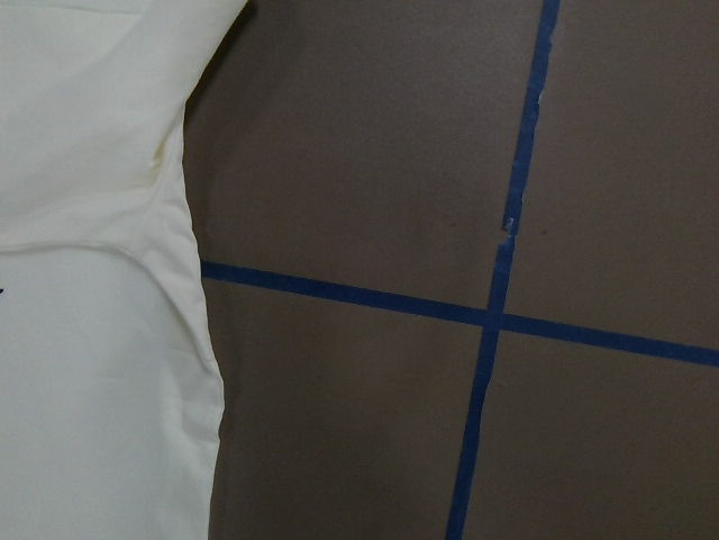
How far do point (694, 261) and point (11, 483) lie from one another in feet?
1.410

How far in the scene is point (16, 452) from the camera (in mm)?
306

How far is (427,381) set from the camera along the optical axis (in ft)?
1.022

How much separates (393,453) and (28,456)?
21.7 centimetres

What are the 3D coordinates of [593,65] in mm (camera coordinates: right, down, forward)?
(141, -123, 315)

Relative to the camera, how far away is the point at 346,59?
12.39 inches

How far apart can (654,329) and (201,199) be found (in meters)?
0.283

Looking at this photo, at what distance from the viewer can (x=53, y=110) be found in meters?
0.312

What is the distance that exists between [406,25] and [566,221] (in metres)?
0.153

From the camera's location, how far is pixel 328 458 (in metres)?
0.310

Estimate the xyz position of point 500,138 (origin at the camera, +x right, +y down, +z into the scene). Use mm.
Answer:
(84, -78, 314)

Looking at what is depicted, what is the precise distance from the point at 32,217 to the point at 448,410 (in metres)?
0.272

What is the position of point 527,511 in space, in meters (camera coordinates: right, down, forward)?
(0.100, 0.145, 0.311)

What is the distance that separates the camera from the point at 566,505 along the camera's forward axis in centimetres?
31.1

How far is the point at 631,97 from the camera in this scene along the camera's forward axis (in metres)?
0.315

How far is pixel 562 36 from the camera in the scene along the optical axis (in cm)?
31.5

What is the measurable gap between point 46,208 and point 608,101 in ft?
1.124

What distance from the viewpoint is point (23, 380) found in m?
0.306
